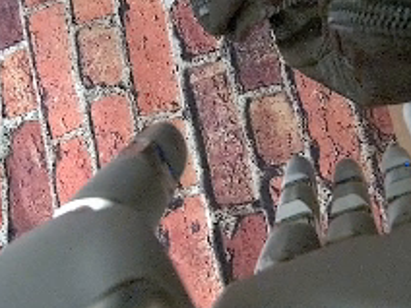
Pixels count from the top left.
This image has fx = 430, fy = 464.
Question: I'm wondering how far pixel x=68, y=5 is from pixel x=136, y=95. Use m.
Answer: Approximately 0.174 m

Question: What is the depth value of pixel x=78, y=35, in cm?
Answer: Approximately 63.7 cm

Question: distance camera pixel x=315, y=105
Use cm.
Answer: Approximately 53.0 cm

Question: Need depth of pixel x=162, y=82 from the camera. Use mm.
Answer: Approximately 588 mm

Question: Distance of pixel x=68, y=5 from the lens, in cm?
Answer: Approximately 65.3 cm

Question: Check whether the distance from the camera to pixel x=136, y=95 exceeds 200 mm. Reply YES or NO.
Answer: YES

